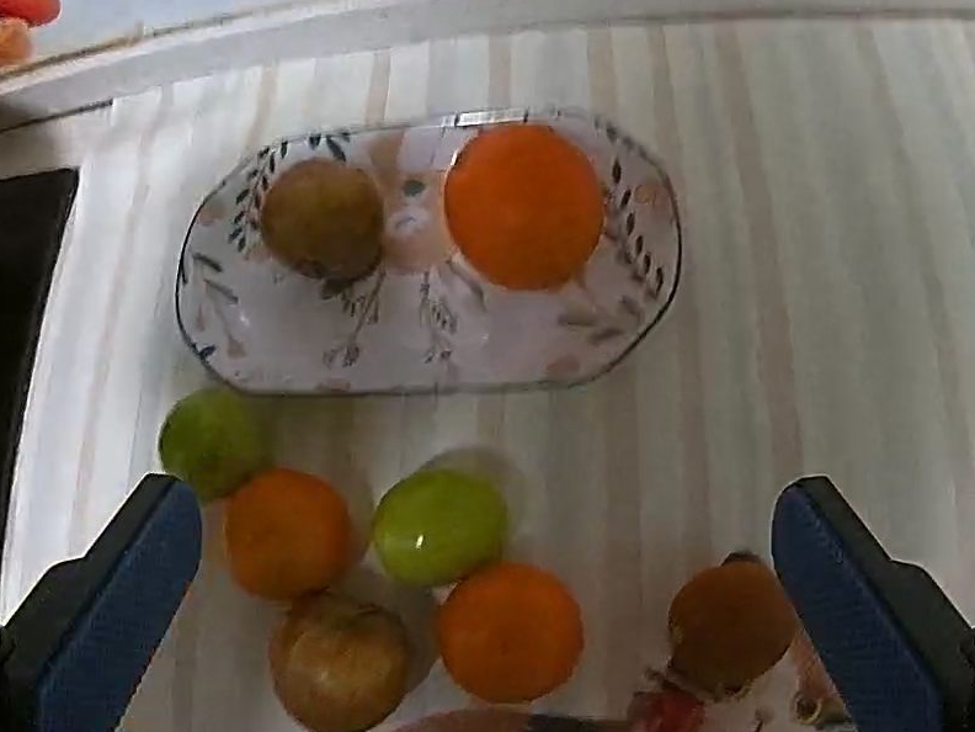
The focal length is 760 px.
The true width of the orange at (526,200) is 0.078 m.
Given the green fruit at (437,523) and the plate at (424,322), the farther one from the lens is the plate.
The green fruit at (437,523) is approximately 0.060 m in width.
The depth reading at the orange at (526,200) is 0.339 m.
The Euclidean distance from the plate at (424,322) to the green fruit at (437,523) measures 0.116 m.
